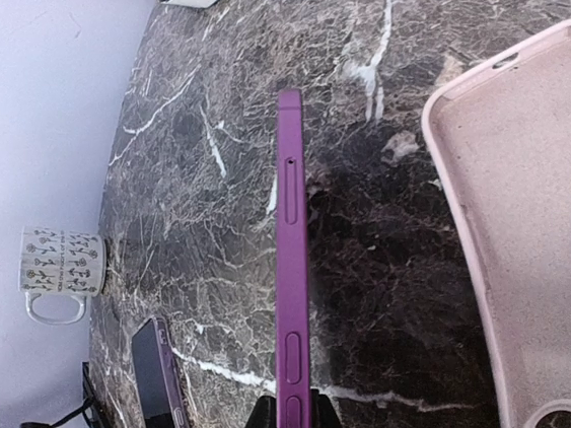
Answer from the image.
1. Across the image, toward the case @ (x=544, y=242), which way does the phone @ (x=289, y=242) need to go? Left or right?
right
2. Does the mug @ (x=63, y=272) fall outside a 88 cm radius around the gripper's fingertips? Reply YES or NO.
NO
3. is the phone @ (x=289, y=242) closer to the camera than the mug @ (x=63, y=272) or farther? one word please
closer
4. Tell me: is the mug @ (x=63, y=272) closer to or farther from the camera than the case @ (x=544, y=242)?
farther
